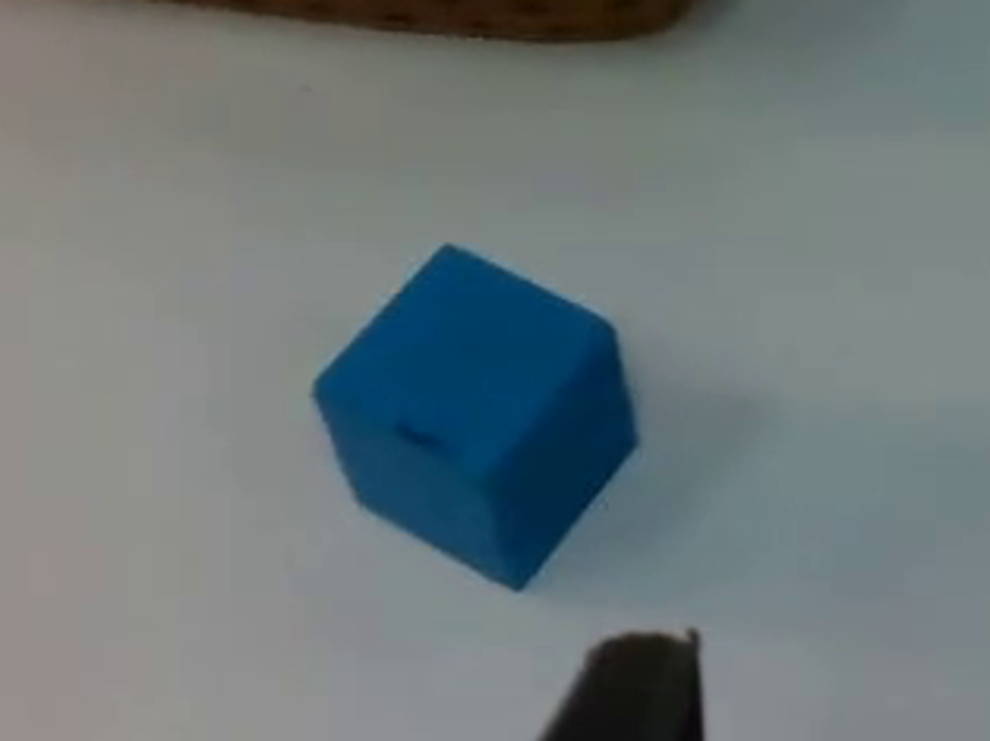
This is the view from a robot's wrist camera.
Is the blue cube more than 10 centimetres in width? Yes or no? No.
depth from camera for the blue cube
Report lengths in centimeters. Roughly 42.0 centimetres.
